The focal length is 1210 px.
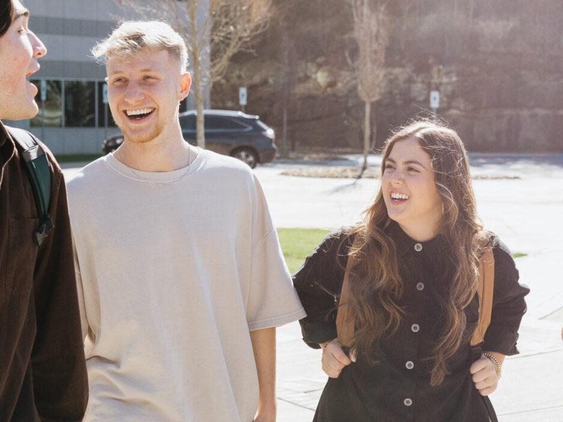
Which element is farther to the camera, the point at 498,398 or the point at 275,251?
the point at 498,398

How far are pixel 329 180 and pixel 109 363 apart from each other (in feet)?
92.4

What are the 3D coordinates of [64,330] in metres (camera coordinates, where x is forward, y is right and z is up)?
(2.68, -0.47, -0.26)

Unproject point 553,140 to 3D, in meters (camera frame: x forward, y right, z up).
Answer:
(50.72, 11.57, 3.00)

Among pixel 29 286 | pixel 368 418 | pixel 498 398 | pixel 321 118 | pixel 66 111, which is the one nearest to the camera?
pixel 29 286

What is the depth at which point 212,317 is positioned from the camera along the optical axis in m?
3.31

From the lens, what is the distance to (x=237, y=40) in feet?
94.7

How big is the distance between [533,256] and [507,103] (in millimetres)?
37332

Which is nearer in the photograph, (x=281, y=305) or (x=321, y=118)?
(x=281, y=305)

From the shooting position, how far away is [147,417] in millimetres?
3241

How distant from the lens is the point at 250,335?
349 cm

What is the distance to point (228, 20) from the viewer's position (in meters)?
35.9

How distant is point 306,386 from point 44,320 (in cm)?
527

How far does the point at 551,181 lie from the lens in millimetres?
32267

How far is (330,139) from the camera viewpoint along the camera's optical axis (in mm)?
50651

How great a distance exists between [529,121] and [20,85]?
163ft

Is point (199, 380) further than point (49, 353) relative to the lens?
Yes

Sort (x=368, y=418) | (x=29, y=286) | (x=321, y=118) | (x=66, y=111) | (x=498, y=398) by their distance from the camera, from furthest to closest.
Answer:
(x=321, y=118) > (x=66, y=111) > (x=498, y=398) > (x=368, y=418) > (x=29, y=286)

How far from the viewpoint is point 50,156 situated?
2.73 m

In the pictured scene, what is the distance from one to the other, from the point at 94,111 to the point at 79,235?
4025 cm

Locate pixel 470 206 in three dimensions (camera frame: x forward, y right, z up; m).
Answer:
(3.39, 0.54, 0.01)

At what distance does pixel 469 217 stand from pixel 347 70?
48.9m

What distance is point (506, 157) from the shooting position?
45.5 metres
